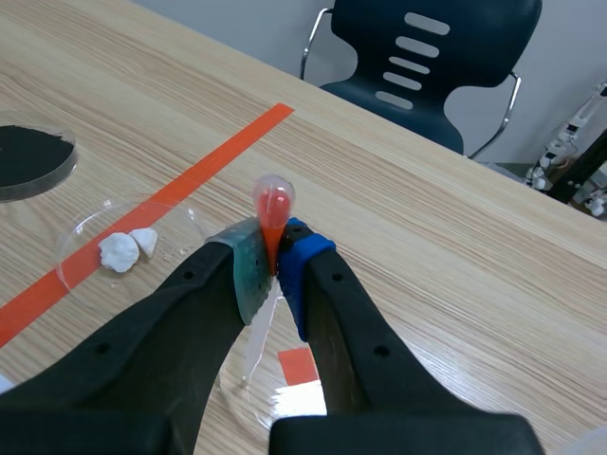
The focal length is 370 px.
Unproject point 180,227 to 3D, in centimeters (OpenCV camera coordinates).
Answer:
(-9.2, 0.2, 26.5)

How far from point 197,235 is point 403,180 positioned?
7.85 inches

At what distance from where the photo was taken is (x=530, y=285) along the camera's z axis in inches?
11.90

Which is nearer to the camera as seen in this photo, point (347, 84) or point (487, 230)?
point (487, 230)

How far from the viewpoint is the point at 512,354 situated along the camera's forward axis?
0.840ft

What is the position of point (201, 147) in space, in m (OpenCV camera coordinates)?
(-0.094, -0.068, 0.325)

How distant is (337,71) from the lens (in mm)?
1074

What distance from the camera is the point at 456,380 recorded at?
235 mm

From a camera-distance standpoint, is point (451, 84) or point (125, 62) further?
point (451, 84)

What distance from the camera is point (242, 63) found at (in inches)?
17.12

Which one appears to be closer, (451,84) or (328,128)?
(328,128)

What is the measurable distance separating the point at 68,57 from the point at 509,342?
475mm

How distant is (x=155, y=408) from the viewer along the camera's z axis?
69mm

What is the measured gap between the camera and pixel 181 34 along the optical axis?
0.450 meters

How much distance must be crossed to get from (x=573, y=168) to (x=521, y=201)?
1.353 meters

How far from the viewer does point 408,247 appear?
0.301 metres

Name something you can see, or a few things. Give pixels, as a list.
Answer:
- clear pipette (272, 203)
- clear petri dish (289, 402)

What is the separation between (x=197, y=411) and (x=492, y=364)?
0.226 metres
